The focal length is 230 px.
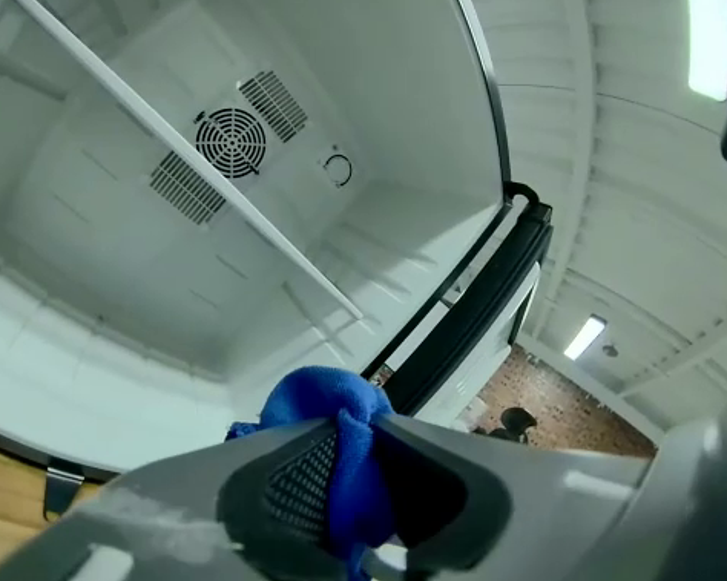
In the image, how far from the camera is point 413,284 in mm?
222

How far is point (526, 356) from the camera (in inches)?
121.41

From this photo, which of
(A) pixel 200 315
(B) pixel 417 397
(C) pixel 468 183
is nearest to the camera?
(B) pixel 417 397

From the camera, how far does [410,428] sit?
8.9 cm

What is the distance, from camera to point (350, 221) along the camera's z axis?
0.323 m

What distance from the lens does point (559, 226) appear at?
1.814 meters

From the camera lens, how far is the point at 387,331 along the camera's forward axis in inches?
8.30

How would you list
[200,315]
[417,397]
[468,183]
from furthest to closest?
[200,315], [468,183], [417,397]

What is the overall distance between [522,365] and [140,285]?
4046 millimetres

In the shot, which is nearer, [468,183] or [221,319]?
[468,183]

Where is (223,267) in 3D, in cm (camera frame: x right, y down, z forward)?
(-19.0, -3.2, 28.4)

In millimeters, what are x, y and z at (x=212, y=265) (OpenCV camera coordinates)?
(-201, -34, 274)

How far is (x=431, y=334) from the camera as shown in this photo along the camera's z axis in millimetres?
207

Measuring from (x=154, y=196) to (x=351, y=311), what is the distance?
262mm

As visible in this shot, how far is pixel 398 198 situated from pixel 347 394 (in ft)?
0.881

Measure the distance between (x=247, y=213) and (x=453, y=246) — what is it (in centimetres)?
18.6

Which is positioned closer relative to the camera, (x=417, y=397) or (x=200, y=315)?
(x=417, y=397)

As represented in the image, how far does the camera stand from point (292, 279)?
0.318 m

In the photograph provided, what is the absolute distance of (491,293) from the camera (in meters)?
0.203

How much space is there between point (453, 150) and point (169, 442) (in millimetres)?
398

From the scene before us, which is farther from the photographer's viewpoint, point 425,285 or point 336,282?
point 336,282

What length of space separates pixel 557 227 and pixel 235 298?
8.650 feet

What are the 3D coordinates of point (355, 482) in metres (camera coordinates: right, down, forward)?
(-0.003, 0.091, 0.091)
